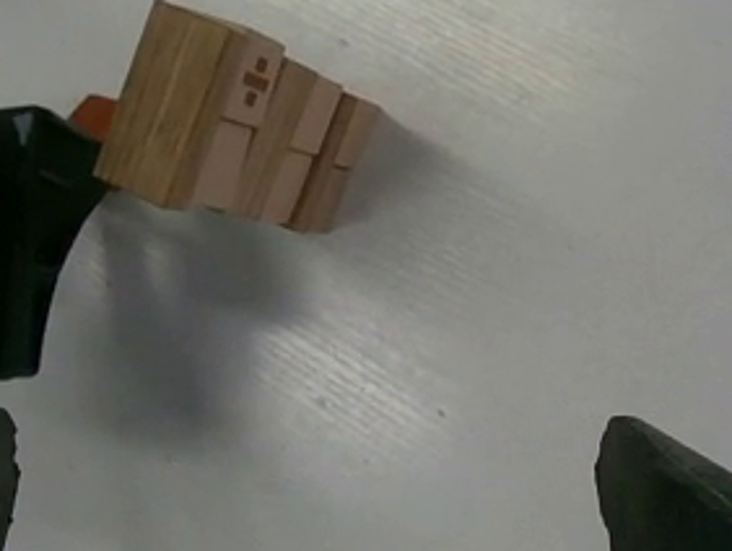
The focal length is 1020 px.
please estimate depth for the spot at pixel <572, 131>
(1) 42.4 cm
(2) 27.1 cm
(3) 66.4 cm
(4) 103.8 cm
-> (1) 42.4 cm
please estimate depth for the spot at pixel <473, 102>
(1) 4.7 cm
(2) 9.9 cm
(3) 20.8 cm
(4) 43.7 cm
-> (4) 43.7 cm
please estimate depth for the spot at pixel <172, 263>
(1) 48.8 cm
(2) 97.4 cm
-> (1) 48.8 cm
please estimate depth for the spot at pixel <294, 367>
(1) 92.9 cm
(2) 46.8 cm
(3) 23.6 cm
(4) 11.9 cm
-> (2) 46.8 cm
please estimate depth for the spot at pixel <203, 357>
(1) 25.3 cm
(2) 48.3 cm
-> (2) 48.3 cm
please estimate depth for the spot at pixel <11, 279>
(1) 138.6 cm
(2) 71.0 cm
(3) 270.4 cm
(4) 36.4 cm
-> (4) 36.4 cm
